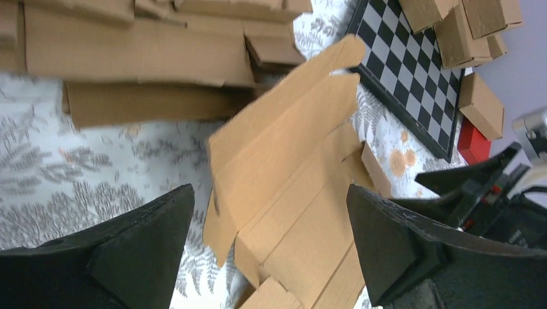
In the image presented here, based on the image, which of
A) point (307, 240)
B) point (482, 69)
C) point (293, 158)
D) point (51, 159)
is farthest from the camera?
point (482, 69)

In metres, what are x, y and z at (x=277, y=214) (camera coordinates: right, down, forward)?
(0.002, 0.066, 0.321)

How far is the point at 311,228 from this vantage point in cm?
34.6

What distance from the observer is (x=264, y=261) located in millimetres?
305

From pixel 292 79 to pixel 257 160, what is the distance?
8.0cm

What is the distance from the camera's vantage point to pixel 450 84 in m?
0.555

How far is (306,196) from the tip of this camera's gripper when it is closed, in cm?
20.5

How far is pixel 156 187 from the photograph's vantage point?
25.3 cm

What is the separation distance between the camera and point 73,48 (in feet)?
0.678

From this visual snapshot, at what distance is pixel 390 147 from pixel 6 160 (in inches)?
18.22

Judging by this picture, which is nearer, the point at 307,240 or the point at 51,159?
the point at 51,159

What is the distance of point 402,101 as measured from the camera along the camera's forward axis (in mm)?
452

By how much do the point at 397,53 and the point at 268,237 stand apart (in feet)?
1.211

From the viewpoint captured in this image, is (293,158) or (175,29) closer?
(175,29)

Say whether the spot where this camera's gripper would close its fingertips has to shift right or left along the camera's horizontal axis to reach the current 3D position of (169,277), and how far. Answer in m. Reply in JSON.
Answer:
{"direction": "left", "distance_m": 0.042}

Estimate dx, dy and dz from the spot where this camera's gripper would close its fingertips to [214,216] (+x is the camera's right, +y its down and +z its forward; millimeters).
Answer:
(-45, 28, 68)

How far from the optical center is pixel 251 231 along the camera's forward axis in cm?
30.0

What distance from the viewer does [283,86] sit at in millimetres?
218

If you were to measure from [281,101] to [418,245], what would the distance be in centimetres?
17.9

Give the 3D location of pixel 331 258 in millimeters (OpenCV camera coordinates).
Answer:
(73, 131, 358)

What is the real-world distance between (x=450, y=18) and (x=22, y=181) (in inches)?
26.25

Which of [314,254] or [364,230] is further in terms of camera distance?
[314,254]

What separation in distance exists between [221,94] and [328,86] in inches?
4.77

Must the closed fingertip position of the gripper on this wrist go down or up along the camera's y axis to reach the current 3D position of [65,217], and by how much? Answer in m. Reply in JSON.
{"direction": "down", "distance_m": 0.028}

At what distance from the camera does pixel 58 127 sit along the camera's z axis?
0.218 meters

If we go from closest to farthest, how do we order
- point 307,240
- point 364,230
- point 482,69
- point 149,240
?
point 149,240
point 364,230
point 307,240
point 482,69

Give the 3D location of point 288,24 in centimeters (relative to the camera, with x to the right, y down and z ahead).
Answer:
(1.5, -15.5, 32.2)
